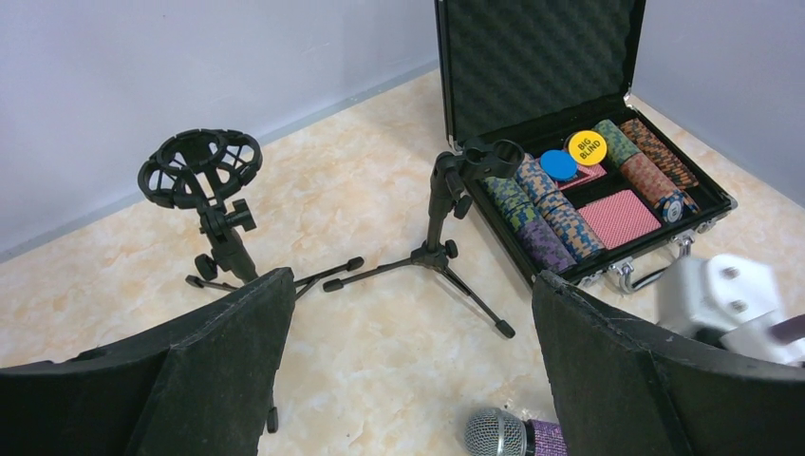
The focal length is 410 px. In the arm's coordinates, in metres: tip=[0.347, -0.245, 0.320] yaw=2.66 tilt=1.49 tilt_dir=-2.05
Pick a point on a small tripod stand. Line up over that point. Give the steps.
Small tripod stand: pixel (446, 191)
Going straight down, the gripper lands at: (401, 430)
Offset right in the image ≈ 0.033 m
Offset up in the image ≈ 0.151 m
Image right, in the arm's axes = (cos(yaw), sin(yaw)) = (cos(2.66), sin(2.66)) = (-0.886, 0.463)
Image up, in the arm's axes = (-sin(yaw), cos(yaw)) = (-0.463, -0.886)
Move = offset right · image right + offset up · image up = 0.033 · (-0.886, 0.463) + 0.151 · (-0.463, -0.886) = (-0.099, -0.119) m
Target = tip + move = (0.347, -0.245) + (-0.099, -0.119) = (0.248, -0.364) m
Length of the move = √((-0.099)² + (-0.119)²) = 0.155 m
Already lined up (within 0.02 m)? 0.155 ≥ 0.02, so no
